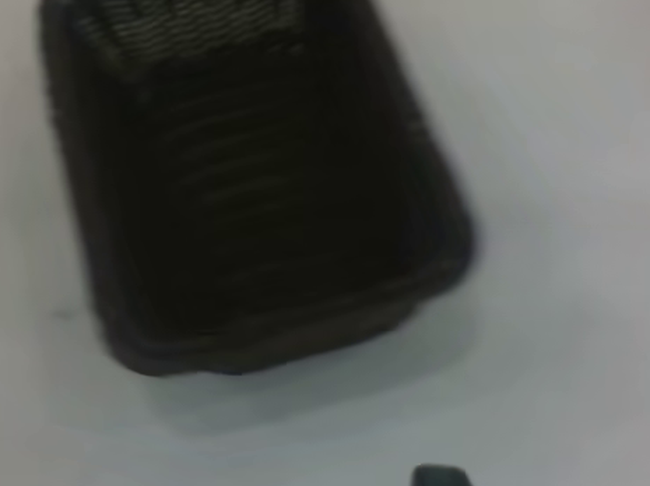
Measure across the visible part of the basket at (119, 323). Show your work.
Physical size ≈ 19.1 cm
Edges: (71, 191), (421, 113)
Size in the image = √((421 − 71)² + (191 − 113)²) = 359 px
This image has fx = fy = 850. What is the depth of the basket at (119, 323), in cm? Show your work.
Depth = focal length × physical size ÷ size in the image = 850 × 19.1 ÷ 359 = 45.2 cm
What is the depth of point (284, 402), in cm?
49.5
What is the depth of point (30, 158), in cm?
60.1
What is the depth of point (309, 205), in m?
0.55
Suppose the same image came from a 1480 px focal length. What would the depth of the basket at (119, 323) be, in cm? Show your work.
Depth = focal length × physical size ÷ size in the image = 1480 × 19.1 ÷ 359 = 78.7 cm
